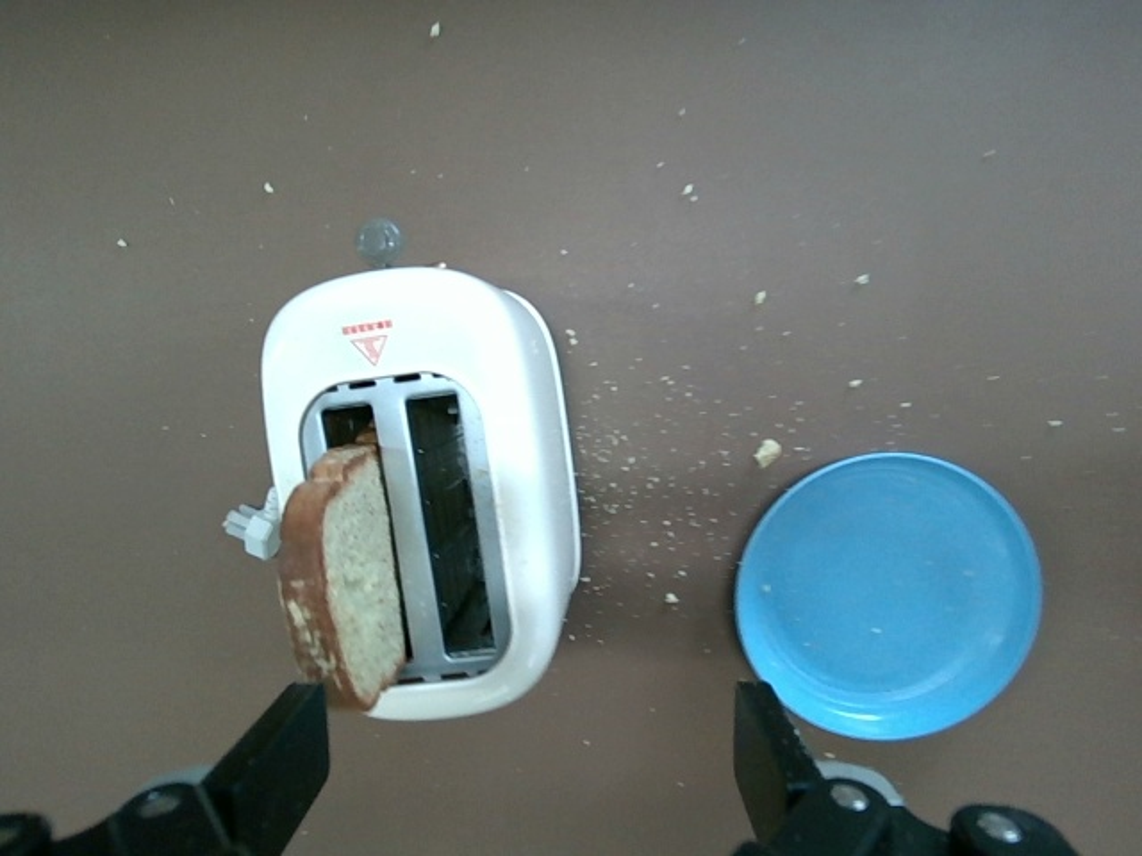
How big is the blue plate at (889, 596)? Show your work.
Real span ≈ 19.8 cm
Edges: (736, 596), (1041, 596)
Apparent span = 1041 - 736 = 305 px
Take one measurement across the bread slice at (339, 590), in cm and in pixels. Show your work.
Real span ≈ 10.5 cm
Edges: (321, 458), (355, 707)
Apparent span = √((355 - 321)² + (707 - 458)²) = 251 px
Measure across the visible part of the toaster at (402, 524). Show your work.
Real span ≈ 21.8 cm
Edges: (376, 271), (422, 718)
Apparent span = √((422 - 376)² + (718 - 271)²) = 449 px
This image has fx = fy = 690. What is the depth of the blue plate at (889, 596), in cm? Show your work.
Depth = focal length × real span / apparent span = 690 × 19.8 / 305 = 44.8 cm
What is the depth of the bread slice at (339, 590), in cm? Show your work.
Depth = focal length × real span / apparent span = 690 × 10.5 / 251 = 28.9 cm
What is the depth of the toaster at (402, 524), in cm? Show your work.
Depth = focal length × real span / apparent span = 690 × 21.8 / 449 = 33.5 cm
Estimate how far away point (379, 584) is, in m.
0.318
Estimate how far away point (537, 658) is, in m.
0.338
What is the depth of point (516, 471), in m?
0.325
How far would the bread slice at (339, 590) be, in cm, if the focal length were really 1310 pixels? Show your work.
Depth = focal length × real span / apparent span = 1310 × 10.5 / 251 = 54.8 cm
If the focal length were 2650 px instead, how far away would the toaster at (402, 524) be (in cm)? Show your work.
Depth = focal length × real span / apparent span = 2650 × 21.8 / 449 = 128.7 cm
